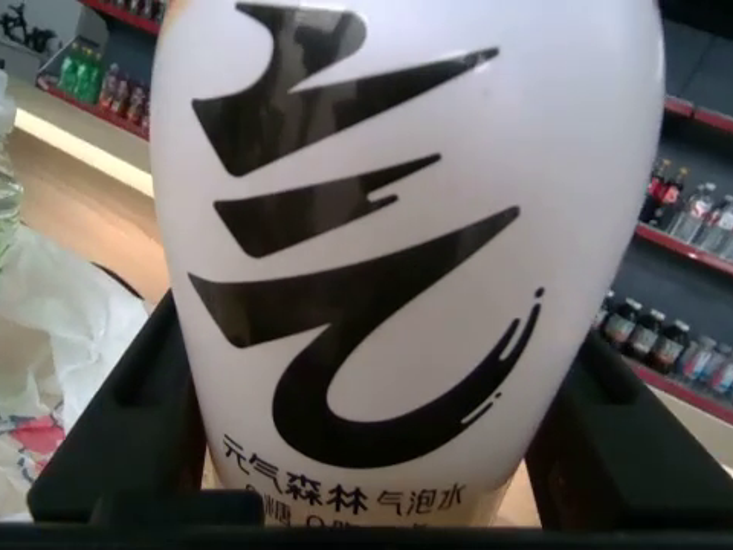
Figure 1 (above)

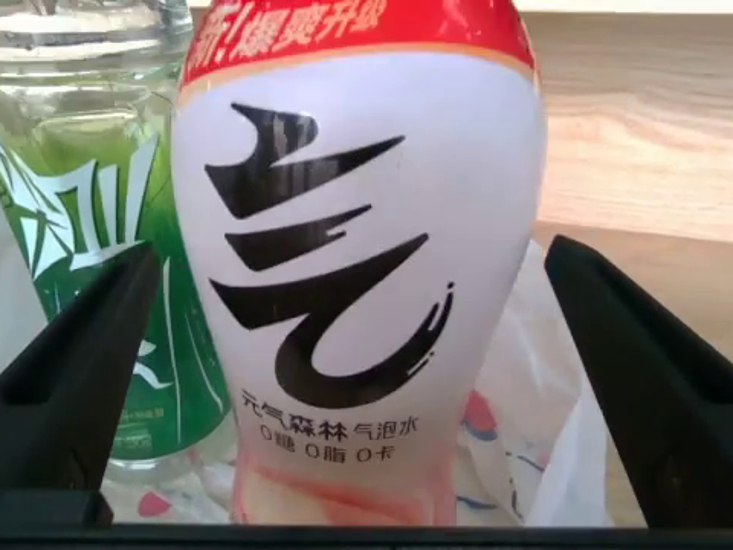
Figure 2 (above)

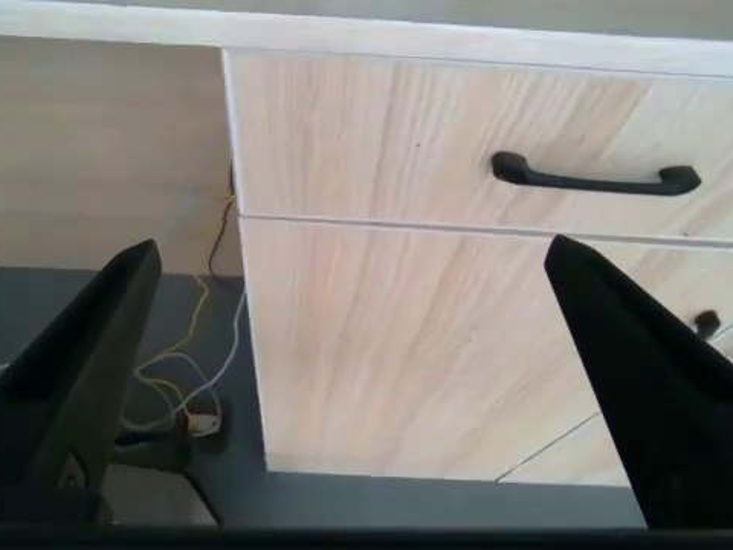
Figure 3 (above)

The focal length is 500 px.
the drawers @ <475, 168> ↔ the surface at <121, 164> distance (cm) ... 82.3
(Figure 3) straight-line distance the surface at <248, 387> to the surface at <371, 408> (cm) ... 47.4
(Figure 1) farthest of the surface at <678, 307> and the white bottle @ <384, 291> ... surface at <678, 307>
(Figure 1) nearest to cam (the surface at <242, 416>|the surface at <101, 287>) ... surface at <242, 416>
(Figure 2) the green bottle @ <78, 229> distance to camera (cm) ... 13.2
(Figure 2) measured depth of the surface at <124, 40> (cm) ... 11.3
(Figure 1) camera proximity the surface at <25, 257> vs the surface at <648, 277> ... surface at <25, 257>
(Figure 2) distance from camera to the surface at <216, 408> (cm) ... 19.2
